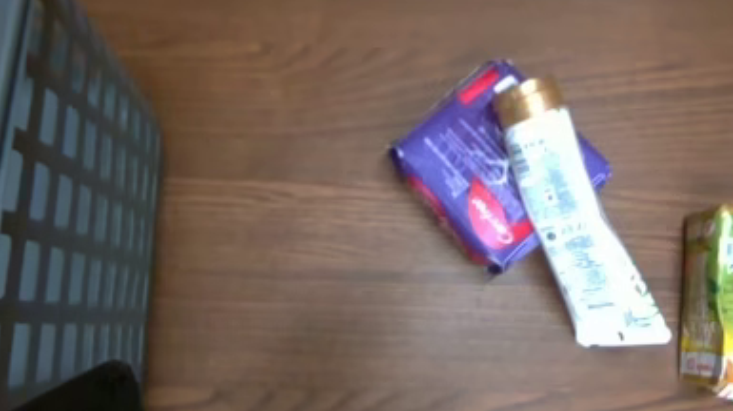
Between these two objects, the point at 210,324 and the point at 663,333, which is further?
the point at 210,324

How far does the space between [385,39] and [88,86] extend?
26.0cm

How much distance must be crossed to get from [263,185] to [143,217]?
101mm

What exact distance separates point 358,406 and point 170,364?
0.479 ft

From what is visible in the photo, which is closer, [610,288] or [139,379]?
[610,288]

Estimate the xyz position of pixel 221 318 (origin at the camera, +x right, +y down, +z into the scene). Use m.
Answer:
(-0.109, 0.087, 0.502)

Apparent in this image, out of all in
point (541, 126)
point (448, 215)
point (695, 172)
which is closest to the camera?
point (541, 126)

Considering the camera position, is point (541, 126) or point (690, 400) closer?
point (541, 126)

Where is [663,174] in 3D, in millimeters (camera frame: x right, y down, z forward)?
(254, -27, 499)

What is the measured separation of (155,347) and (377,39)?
30.6 centimetres

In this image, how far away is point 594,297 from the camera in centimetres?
43.5

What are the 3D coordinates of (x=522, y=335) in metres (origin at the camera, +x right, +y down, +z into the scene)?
(0.124, 0.103, 0.483)

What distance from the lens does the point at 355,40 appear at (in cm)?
54.0

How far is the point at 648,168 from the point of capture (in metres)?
0.502

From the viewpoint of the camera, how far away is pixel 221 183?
1.714ft

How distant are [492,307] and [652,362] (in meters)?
0.136

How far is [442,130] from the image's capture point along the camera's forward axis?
45.9cm

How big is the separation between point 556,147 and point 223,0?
0.323m

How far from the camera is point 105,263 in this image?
380 mm

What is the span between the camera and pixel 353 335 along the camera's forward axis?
492 millimetres

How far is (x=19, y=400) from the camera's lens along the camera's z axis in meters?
0.292

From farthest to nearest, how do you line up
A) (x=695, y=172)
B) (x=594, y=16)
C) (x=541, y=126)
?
(x=594, y=16), (x=695, y=172), (x=541, y=126)

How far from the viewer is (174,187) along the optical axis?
1.719 feet
